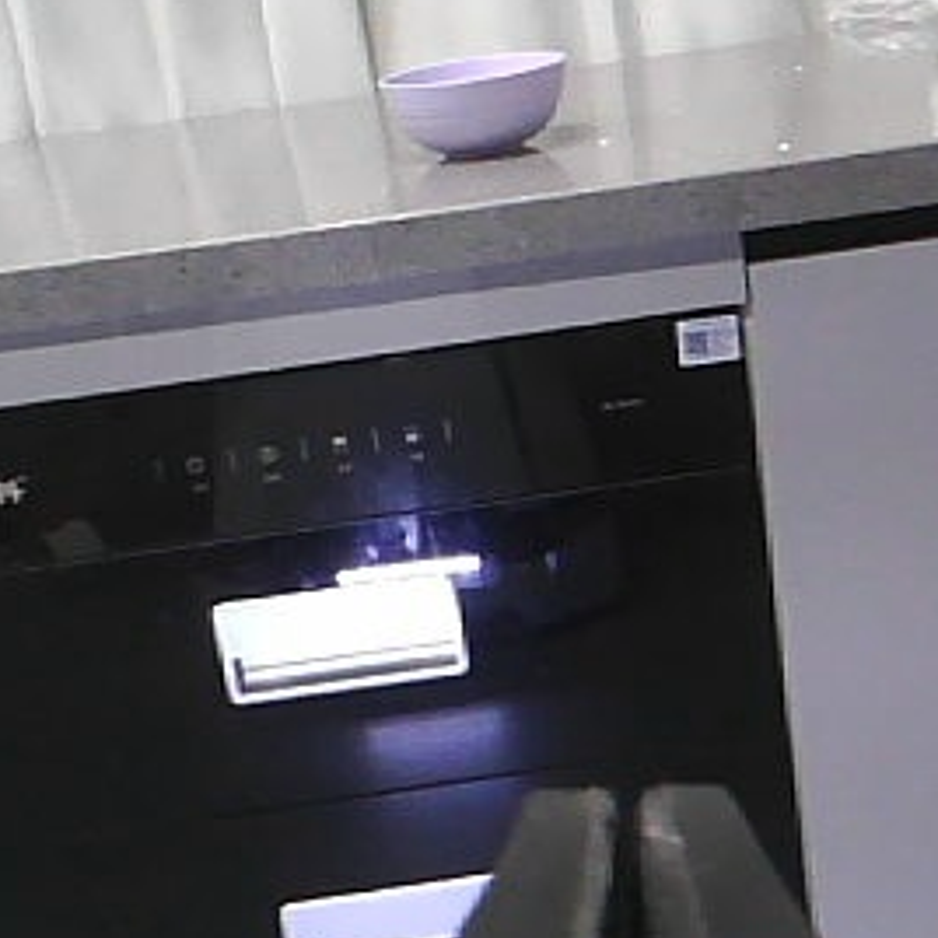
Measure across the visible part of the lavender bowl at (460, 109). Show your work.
Real span ≈ 11.4 cm
Edges: (395, 119), (558, 94)
Span in the image = √((558 − 395)² + (119 − 94)²) = 165 px
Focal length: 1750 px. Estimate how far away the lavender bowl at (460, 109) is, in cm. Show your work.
Distance from the camera = focal length × real span ÷ span in the image = 1750 × 11.4 ÷ 165 = 120.9 cm
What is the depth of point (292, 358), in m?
1.112
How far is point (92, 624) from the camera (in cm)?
117.2
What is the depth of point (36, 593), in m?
1.162
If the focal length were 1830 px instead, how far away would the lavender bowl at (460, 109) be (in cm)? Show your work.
Distance from the camera = focal length × real span ÷ span in the image = 1830 × 11.4 ÷ 165 = 126.4 cm
